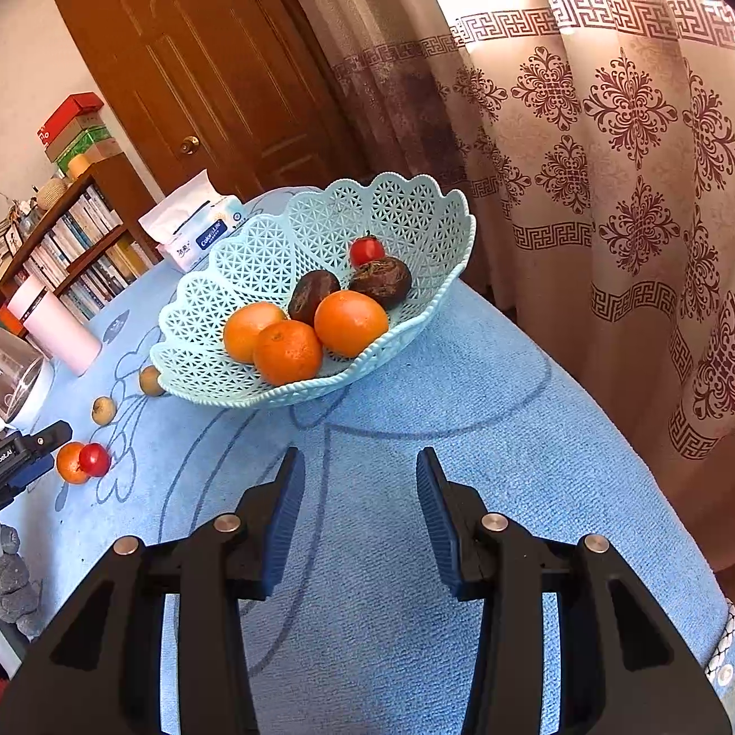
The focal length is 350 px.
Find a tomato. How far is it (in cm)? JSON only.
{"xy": [366, 249], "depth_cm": 23.2}
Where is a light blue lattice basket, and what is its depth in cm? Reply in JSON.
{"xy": [425, 228], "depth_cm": 21.8}
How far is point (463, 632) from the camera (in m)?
0.09
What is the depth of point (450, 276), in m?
0.13
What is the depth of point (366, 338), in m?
0.18
